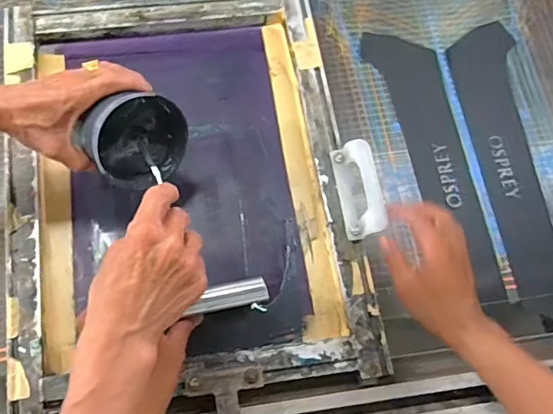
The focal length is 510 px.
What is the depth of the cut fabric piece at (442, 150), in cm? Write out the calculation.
Endpoints: (387, 34), (501, 300)
Physical span ≈ 39.6 cm
Apparent span = √((501 − 387)² + (300 − 34)²) = 289 px
Depth = focal length × physical span / apparent span = 510 × 39.6 / 289 = 69.9 cm
